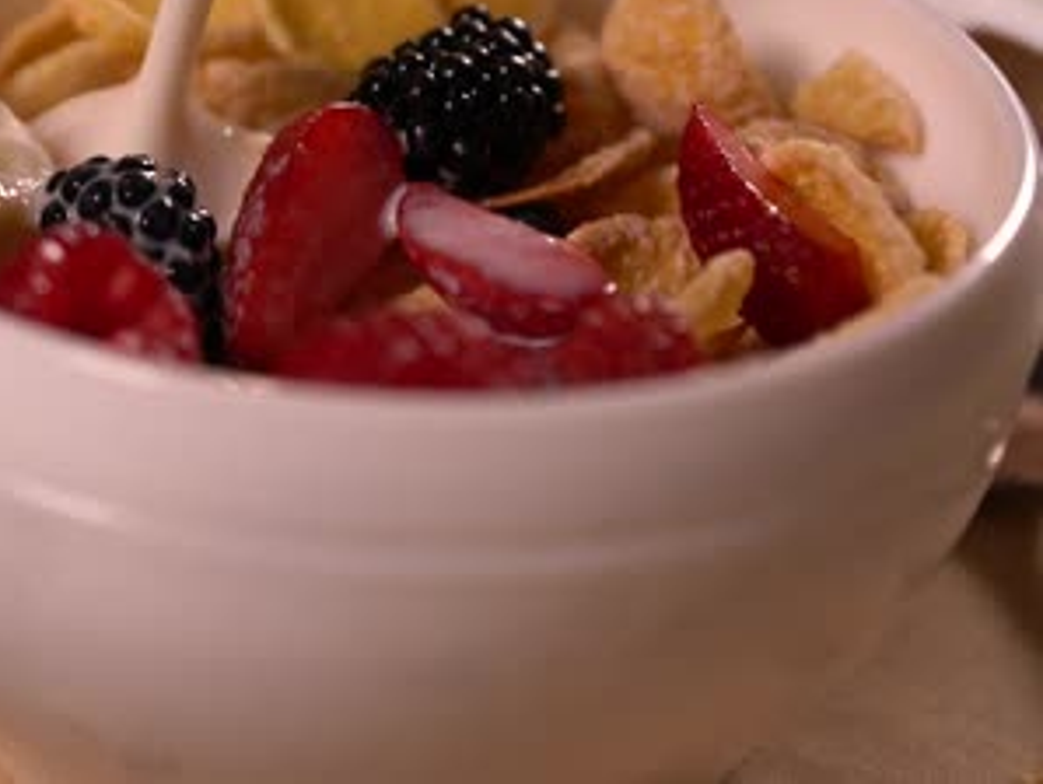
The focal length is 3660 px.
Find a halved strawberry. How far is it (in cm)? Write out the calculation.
Pixel: (309, 229)
Edges: (243, 362), (365, 106)
Size in pixels = sqrt((365 - 243)**2 + (362 - 106)**2) = 284 px
True size ~ 2.7 cm
Distance from the camera = focal length * true size / size in pixels = 3660 * 2.7 / 284 = 34.8 cm
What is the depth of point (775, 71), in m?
0.388
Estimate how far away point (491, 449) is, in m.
0.305
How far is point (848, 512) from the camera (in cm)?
31.5
